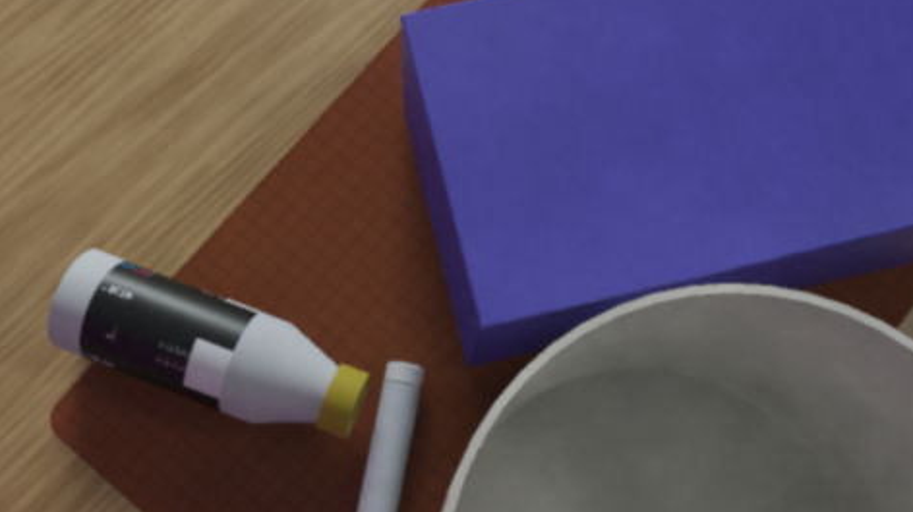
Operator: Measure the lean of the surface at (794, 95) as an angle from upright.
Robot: 90 deg
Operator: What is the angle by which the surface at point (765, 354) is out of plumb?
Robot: 1 deg
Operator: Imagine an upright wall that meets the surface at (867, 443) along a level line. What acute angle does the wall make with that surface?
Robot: 1 deg
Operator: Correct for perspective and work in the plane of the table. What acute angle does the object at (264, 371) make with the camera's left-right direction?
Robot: 21 deg
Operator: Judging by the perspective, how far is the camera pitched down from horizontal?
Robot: 74 deg
